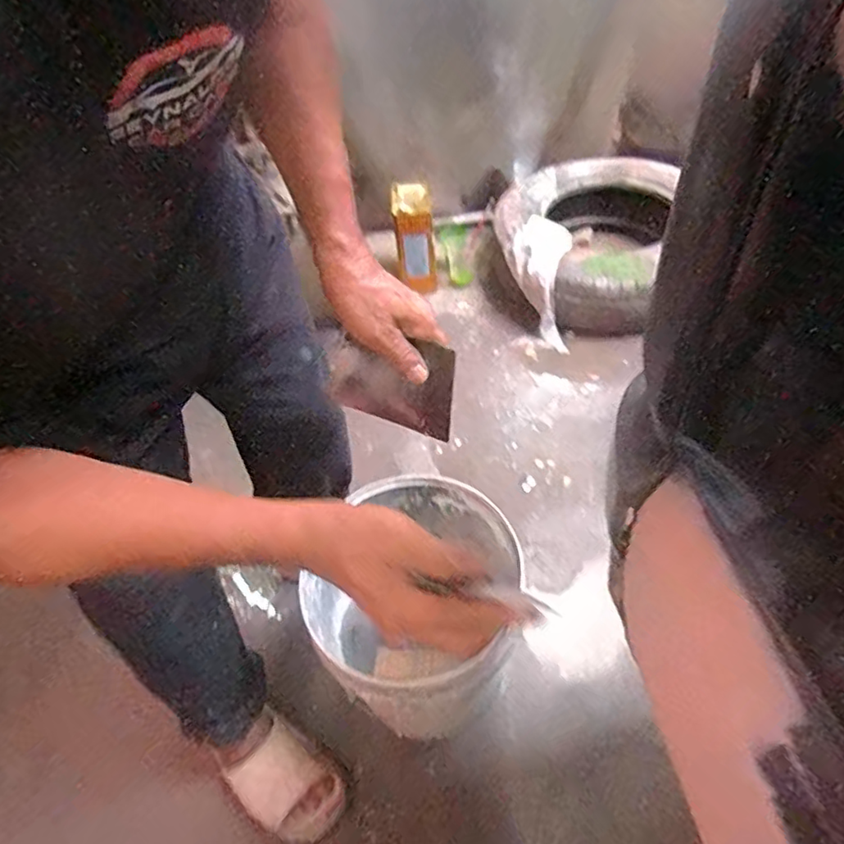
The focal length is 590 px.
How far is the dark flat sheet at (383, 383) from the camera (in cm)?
53.5
